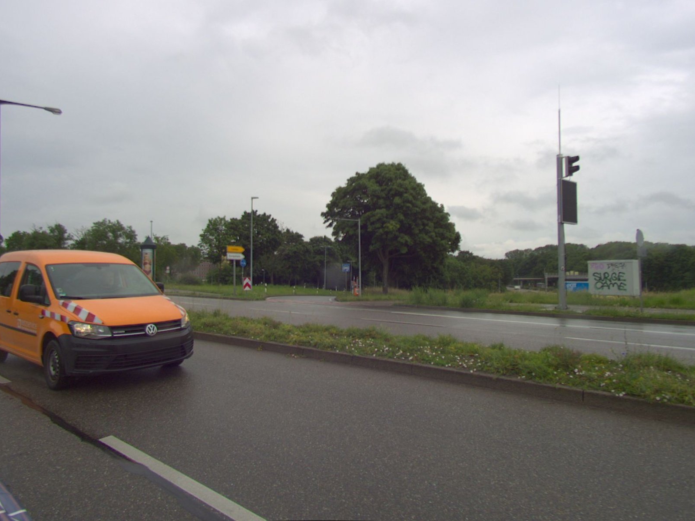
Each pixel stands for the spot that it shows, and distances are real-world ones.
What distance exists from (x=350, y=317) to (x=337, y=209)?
26.8 m

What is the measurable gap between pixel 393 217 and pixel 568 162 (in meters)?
19.7

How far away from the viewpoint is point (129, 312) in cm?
711

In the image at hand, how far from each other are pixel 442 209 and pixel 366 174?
7.83 meters

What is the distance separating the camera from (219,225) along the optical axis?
238ft

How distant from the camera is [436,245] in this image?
3785 centimetres

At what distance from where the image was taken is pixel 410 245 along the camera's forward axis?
121ft

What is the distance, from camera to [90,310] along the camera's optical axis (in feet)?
21.3

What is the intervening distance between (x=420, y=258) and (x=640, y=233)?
98.2ft

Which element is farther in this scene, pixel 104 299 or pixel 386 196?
pixel 386 196

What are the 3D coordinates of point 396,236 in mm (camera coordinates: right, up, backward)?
(4100, 1961, -36479)

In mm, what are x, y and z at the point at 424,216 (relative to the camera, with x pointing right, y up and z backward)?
(6720, 3704, -38188)

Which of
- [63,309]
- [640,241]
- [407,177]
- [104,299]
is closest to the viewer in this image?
[63,309]

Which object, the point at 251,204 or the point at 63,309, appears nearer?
the point at 63,309

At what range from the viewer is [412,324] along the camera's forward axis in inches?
492

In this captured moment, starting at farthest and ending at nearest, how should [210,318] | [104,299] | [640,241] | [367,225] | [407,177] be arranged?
[407,177]
[367,225]
[640,241]
[210,318]
[104,299]

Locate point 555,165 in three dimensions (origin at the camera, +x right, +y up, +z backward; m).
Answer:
(8.37, 3.75, -17.92)

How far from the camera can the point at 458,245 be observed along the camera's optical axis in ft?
132

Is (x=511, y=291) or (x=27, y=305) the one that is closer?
(x=27, y=305)

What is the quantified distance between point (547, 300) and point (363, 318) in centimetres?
1300

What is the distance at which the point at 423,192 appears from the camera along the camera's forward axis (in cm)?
4015

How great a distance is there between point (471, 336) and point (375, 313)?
723 cm

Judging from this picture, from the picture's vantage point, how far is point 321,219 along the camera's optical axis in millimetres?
44386
